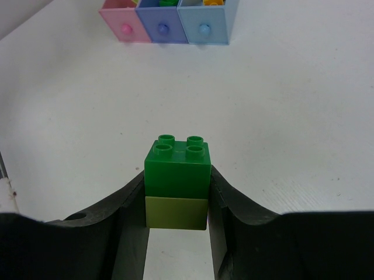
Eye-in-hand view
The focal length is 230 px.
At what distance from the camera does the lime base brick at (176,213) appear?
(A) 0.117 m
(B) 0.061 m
(A) 0.117 m

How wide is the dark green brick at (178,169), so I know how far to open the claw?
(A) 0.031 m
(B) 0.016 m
(A) 0.031 m

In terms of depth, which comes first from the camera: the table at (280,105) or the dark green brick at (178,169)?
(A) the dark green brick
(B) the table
(A) the dark green brick

